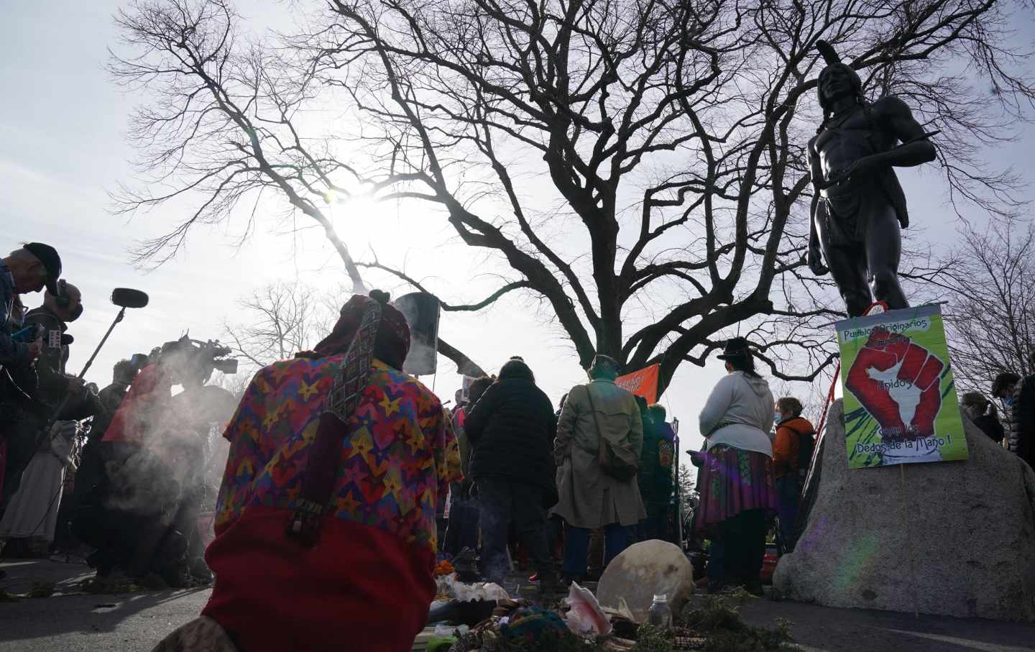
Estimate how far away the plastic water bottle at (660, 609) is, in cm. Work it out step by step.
Edge pixels: (660, 593), (660, 628)
Actual span ≈ 18.7 cm
Apparent span = 628 - 593 = 35 px
Focal length ≈ 740 px
Distance = focal length × actual span / apparent span = 740 × 18.7 / 35 = 395.4 cm
